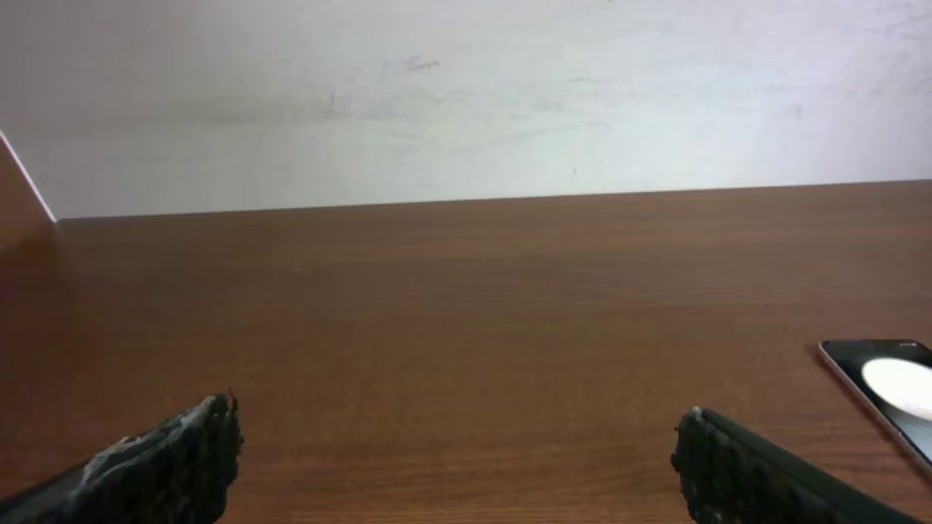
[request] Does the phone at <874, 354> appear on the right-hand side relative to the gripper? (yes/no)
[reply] Yes
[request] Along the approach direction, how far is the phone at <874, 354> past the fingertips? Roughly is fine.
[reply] Looks like 8 inches.
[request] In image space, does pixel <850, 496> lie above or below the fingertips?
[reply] In the photo, pixel <850, 496> is below the fingertips.
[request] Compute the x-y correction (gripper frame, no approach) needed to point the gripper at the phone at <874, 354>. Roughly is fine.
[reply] Shift 12 inches right and 5 inches down.
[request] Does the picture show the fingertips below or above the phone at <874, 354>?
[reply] In the picture, the fingertips are below the phone at <874, 354>.
